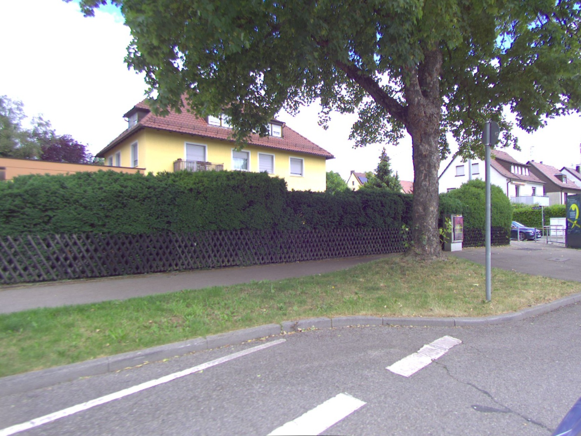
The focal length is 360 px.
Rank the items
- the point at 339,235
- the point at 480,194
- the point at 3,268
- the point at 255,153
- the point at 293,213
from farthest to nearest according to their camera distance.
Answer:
the point at 255,153
the point at 480,194
the point at 339,235
the point at 293,213
the point at 3,268

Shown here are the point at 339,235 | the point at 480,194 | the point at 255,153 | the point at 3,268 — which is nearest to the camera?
the point at 3,268

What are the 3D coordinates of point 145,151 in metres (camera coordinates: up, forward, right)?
(3.76, 21.66, -8.55)

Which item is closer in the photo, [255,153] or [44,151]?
[255,153]

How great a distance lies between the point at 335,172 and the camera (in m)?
63.4

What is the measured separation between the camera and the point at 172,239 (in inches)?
339

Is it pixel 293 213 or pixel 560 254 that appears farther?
pixel 560 254

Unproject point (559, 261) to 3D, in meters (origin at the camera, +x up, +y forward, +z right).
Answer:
(-1.33, 10.94, 8.44)

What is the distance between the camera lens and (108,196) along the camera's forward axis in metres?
7.82

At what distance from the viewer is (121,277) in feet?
26.0

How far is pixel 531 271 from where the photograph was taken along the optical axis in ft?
29.2

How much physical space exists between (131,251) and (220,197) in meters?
2.36

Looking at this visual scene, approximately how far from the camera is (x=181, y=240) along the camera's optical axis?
8.80 meters

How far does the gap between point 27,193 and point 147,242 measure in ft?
7.75

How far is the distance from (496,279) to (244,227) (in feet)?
20.2

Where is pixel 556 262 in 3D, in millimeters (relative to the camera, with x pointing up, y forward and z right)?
(-1327, 10723, 8178)

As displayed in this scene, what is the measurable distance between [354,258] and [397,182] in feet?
53.9

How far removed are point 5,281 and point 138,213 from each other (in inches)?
100

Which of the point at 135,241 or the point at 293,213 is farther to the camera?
the point at 293,213

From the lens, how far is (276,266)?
370 inches

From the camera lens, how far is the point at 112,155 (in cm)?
2754

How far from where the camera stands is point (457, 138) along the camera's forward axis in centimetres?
1362

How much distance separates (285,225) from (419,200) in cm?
371
